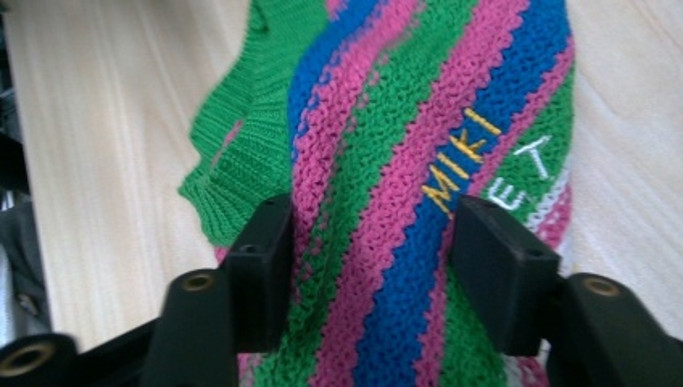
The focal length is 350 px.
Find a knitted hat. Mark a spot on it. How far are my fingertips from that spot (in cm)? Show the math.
Where the fingertips would meet: at (368, 220), depth: about 11.2 cm
Knitted hat: at (430, 107), depth: about 9.2 cm
Forward = object depth - fingertip depth = 9.2 - 11.2 = -2.0 cm
Right of the fingertips: about 1.5 cm
Down from the fingertips: about -3.1 cm
Straight-line distance = sqrt(forward^2 + right^2 + down^2) = sqrt((-2.0)^2 + 1.5^2 + (-3.1)^2) = 4.0 cm
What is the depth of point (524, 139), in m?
0.09
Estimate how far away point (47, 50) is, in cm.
19.0
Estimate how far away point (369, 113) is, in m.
0.09
